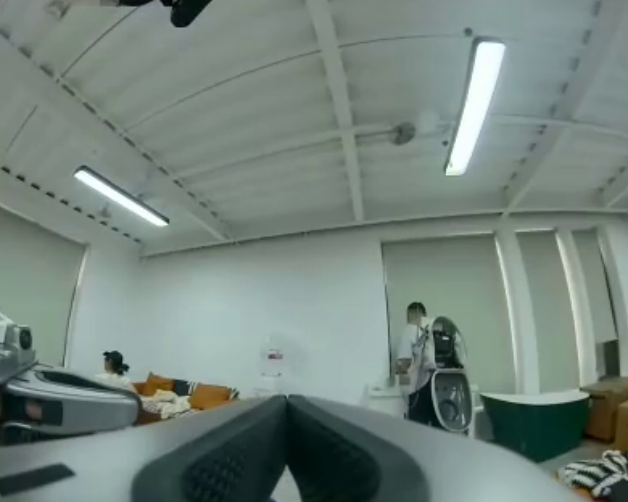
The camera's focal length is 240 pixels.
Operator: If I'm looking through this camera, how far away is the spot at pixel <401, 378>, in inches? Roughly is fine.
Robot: The spot at pixel <401, 378> sits about 87 inches away.
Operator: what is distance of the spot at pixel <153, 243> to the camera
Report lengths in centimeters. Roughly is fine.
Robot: The camera is 380 centimeters from the spot at pixel <153, 243>.
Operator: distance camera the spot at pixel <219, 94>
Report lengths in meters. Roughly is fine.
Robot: It's roughly 1.56 meters from the lens.
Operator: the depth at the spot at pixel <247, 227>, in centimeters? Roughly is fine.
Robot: 337 centimeters.
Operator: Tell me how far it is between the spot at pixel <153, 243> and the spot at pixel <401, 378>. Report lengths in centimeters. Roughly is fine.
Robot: ~431 centimeters
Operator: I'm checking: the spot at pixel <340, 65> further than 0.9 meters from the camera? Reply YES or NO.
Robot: YES
